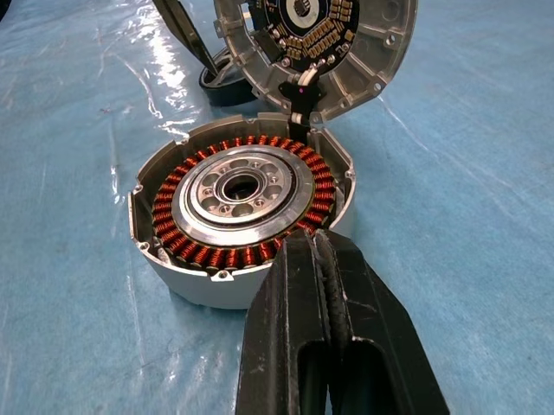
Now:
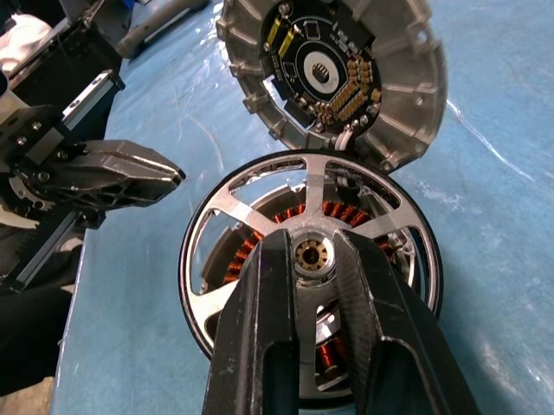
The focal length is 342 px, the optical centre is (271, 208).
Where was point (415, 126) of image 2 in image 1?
[377, 67]
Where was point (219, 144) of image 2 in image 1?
[149, 86]
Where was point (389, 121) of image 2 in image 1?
[355, 60]
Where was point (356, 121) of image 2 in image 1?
[323, 60]
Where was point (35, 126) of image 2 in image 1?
out of view
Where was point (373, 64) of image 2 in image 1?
[355, 4]
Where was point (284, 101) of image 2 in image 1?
[256, 31]
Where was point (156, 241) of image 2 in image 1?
[58, 162]
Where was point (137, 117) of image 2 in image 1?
[41, 41]
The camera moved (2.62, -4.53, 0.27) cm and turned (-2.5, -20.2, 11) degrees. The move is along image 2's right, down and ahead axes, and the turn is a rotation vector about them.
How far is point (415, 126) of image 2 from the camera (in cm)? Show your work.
Same point in image 1: (377, 67)
Lens distortion: small
With the camera's turn undone = (377, 67) rotated by (2.5, 20.2, -11) degrees = (496, -14)
Shift in y = -14 − 126 = -140 px
Pixels from centre = -14 − 208 = -222 px
Depth = (focal length × move down − pixels from centre × move ahead) ÷ shift = (342 × (-4.53) − (-222) × 0.27) ÷ (-140) = (-1549.26 − (-59.94)) ÷ (-140) = -1489.32 ÷ (-140) = 10.6 cm
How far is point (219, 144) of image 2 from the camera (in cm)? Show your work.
Same point in image 1: (149, 86)
Lens distortion: small
With the camera's turn undone = (149, 86) rotated by (2.5, 20.2, -11) degrees = (252, 91)
Shift in y = 91 − 144 = -53 px
Pixels from centre = 91 − 208 = -117 px
Depth = (focal length × move down − pixels from centre × move ahead) ÷ shift = (342 × (-4.53) − (-117) × 0.27) ÷ (-53) = (-1549.26 − (-31.59)) ÷ (-53) = -1517.67 ÷ (-53) = 28.6 cm
